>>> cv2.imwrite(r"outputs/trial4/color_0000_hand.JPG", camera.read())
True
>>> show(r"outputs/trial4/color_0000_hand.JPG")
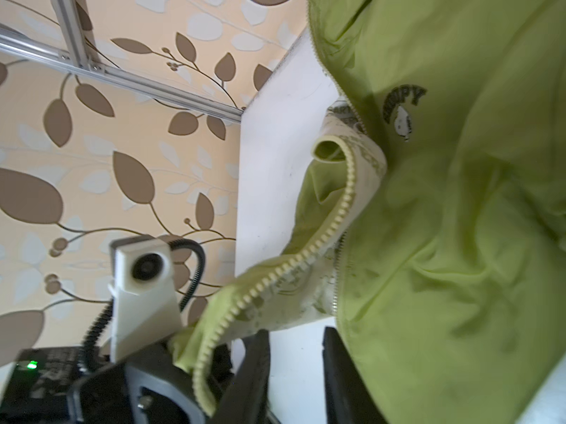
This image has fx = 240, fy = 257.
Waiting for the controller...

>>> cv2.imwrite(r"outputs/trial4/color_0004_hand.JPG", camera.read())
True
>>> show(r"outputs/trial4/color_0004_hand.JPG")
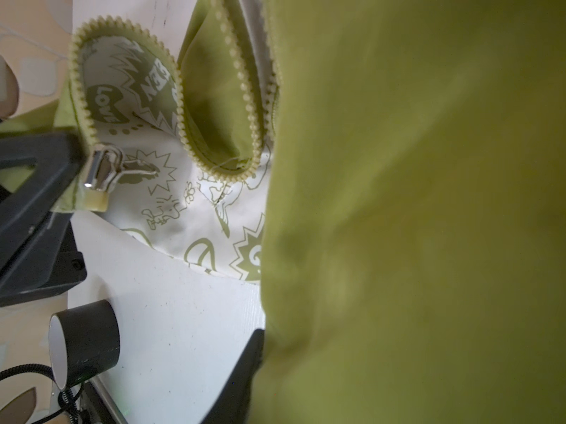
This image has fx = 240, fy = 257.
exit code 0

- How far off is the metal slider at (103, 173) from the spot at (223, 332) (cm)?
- 13.9 cm.
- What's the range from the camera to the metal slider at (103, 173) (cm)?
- 10.4 cm.
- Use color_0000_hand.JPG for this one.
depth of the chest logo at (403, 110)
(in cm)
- 18.5 cm.
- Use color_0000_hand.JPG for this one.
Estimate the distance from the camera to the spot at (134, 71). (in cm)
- 67.4 cm.
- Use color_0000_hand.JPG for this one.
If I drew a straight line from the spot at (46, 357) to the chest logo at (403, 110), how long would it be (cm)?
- 34.7 cm.
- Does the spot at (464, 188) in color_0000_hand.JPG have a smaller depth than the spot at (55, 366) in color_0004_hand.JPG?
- Yep.
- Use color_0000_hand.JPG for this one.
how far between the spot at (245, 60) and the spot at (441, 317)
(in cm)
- 65.5 cm.
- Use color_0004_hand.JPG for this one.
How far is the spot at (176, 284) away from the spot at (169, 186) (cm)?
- 11.8 cm.
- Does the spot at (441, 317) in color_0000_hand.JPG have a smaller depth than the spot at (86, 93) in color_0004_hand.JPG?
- Nope.
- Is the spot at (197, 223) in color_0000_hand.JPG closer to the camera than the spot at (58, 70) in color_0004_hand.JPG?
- Nope.
